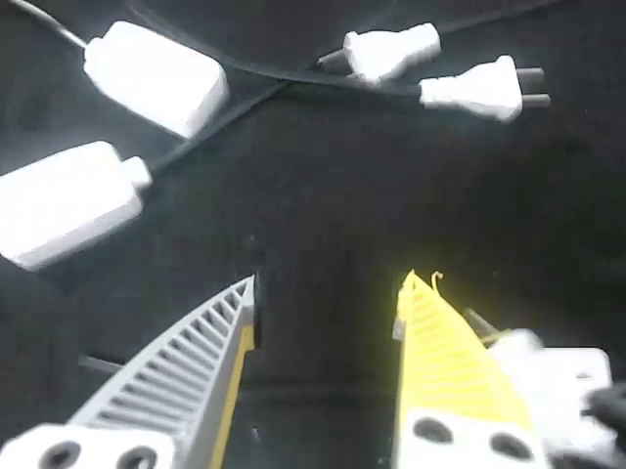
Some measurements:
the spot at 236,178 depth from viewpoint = 0.18 m
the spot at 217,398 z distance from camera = 0.09 m
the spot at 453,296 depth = 0.17 m
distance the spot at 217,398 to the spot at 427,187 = 0.13 m
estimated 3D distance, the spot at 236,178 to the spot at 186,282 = 0.05 m
